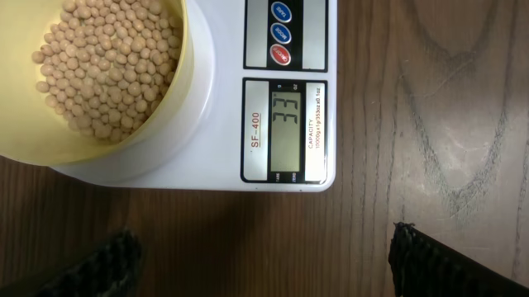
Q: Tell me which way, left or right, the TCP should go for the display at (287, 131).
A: right
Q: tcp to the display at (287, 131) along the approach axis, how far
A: approx. 9.1 cm
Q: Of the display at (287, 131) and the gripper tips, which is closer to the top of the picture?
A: the display at (287, 131)
